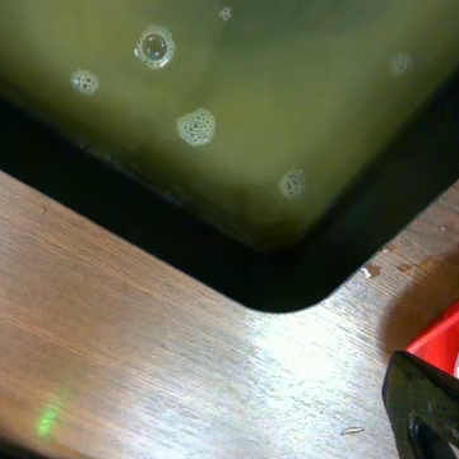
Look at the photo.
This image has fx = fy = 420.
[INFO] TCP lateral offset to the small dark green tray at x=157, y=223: Left: 1.1 cm
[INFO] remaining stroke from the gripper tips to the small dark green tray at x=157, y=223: 8.8 cm
